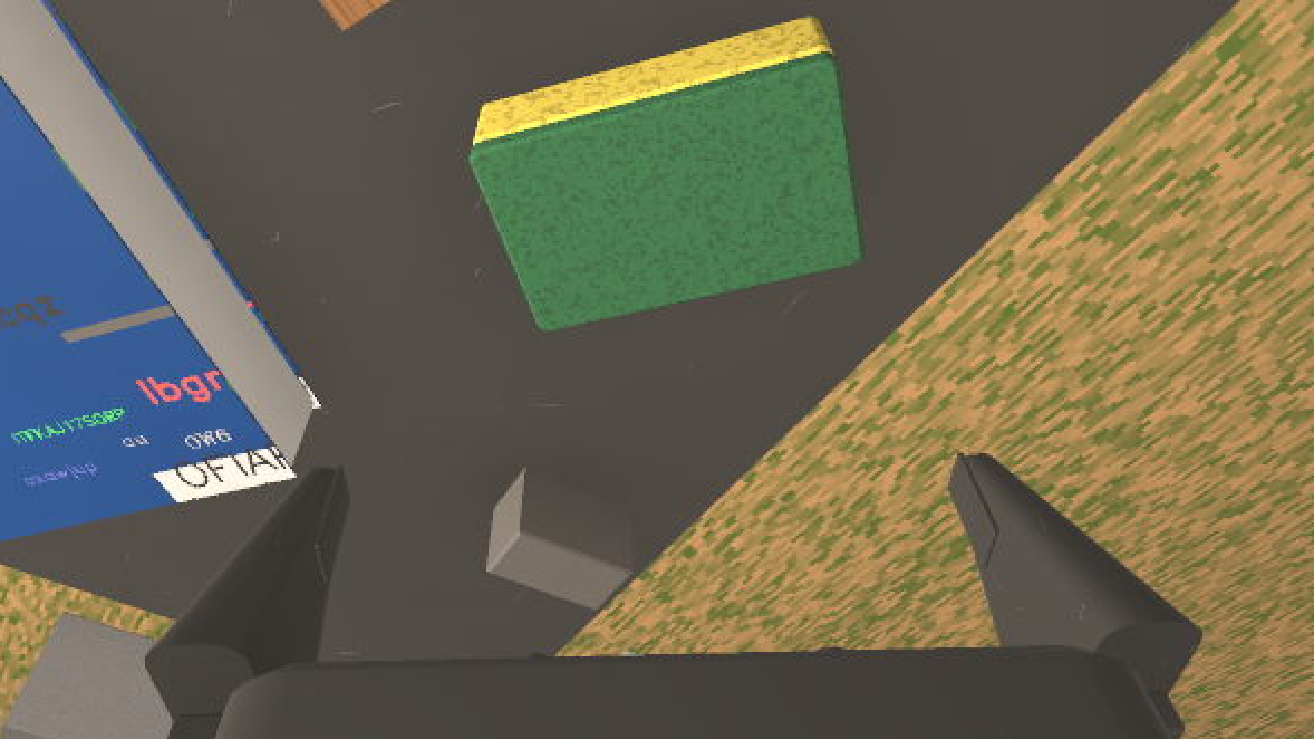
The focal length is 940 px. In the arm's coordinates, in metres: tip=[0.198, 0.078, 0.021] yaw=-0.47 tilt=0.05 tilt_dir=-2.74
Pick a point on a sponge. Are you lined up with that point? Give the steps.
Sponge: pixel (674, 177)
Going straight down, the gripper lands at: (640, 202)
Offset right in the image ~ 0.009 m
Offset up in the image ~ 0.007 m
Image right, in the arm's axes = (cos(yaw), sin(yaw)) = (cos(-0.47), sin(-0.47)) = (0.892, -0.453)
Image up, in the arm's axes = (-sin(yaw), cos(yaw)) = (0.453, 0.892)
Move = offset right * image right + offset up * image up = 0.009 * (0.892, -0.453) + 0.007 * (0.453, 0.892) = (0.011, 0.002) m
New position = tip + move = (0.198, 0.078) + (0.011, 0.002) = (0.209, 0.080) m
Distance to move = sqrt(0.011**2 + 0.002**2) = 0.011 m
Lined up (within 0.02 m)? 0.011 < 0.02, so yes
